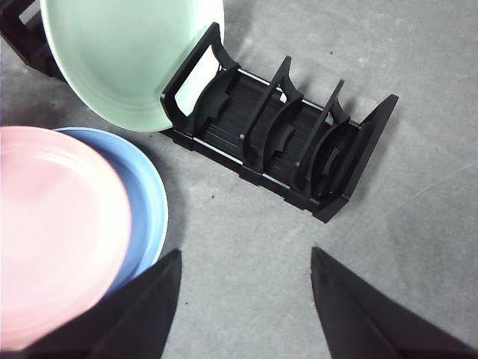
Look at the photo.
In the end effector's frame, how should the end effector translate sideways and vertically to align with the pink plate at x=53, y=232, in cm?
It's 18.3 centimeters to the left and 9.3 centimeters down in the gripper's frame.
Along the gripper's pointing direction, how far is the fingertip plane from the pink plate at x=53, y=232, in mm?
178 millimeters ahead.
